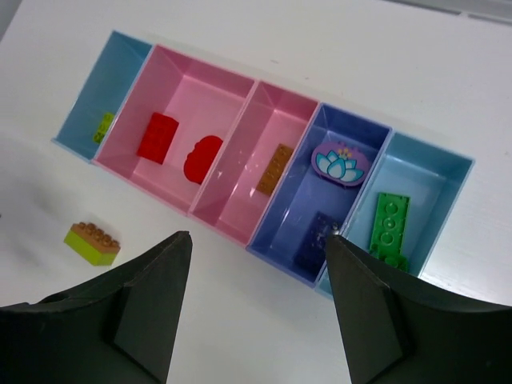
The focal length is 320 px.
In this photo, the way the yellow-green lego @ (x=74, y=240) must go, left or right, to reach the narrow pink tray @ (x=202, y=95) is right.
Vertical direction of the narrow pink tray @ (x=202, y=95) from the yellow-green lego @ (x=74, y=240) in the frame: up
